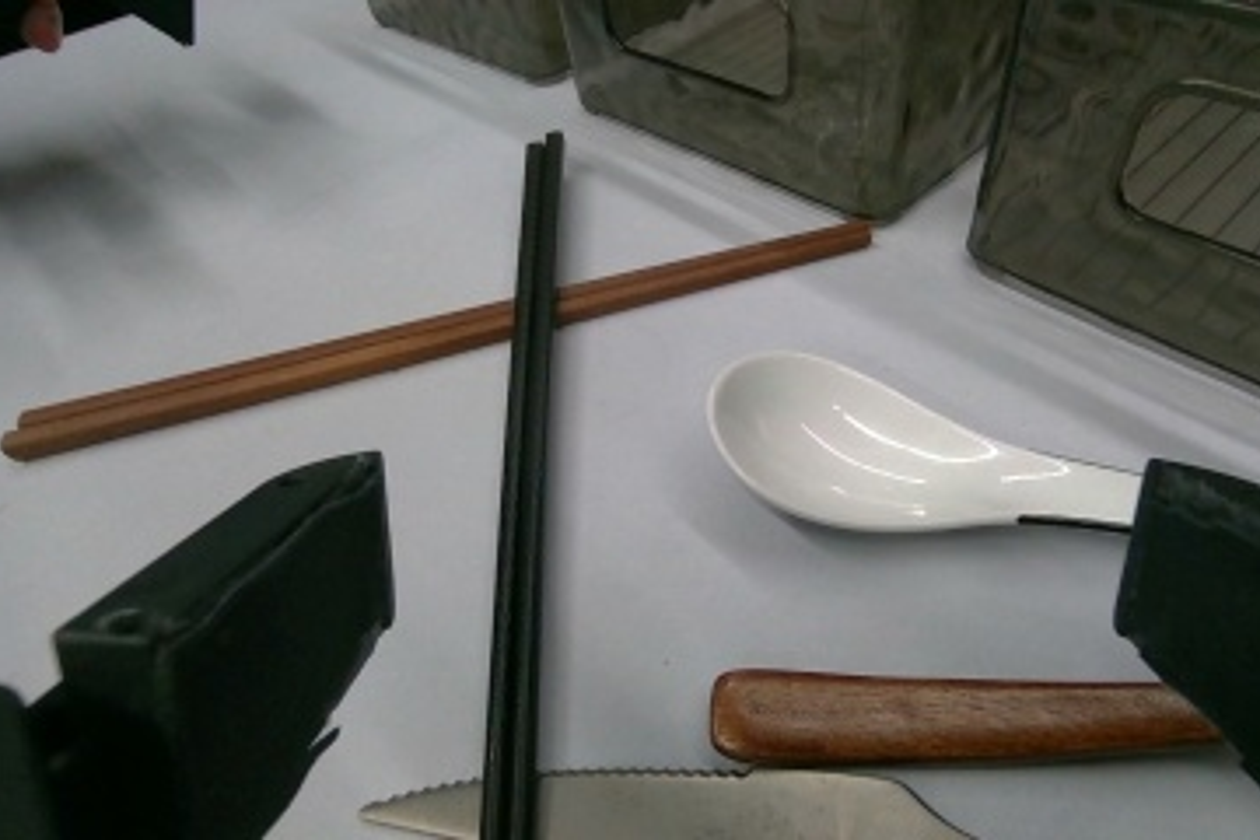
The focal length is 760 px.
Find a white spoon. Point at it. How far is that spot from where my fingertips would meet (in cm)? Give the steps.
Where the fingertips would meet: pixel (735, 464), depth ~ 11.2 cm
White spoon: pixel (848, 456), depth ~ 16.8 cm
Forward = object depth - fingertip depth = 16.8 - 11.2 = 5.6 cm
Right of the fingertips ~ 2.9 cm
Down from the fingertips ~ 0.2 cm
Distance = sqrt(forward**2 + right**2 + down**2) = sqrt(5.6**2 + 2.9**2 + 0.2**2) = 6.3 cm
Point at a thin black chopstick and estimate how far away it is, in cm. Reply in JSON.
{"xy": [509, 806], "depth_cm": 13.4}
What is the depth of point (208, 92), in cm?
37.3
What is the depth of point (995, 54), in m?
0.23
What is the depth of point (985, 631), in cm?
14.6
